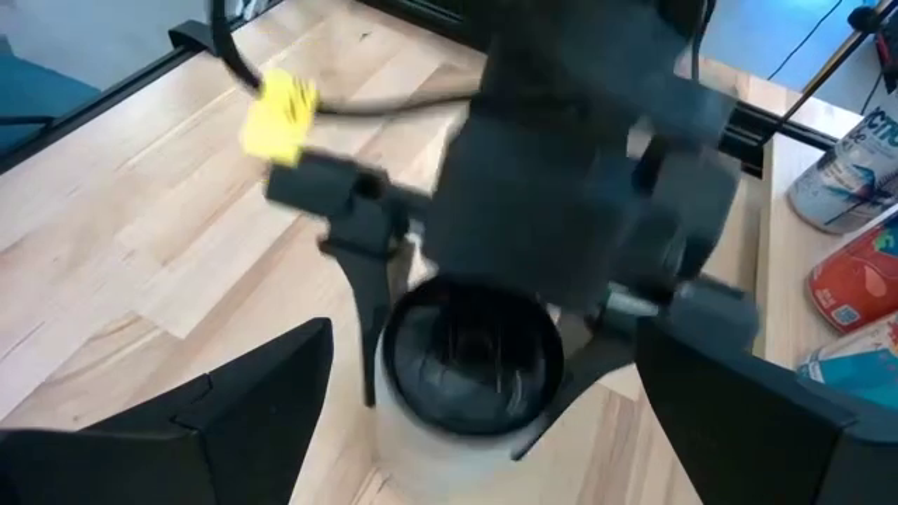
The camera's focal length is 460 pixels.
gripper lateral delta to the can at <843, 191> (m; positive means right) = +0.278
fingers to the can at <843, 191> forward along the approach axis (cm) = 22.6
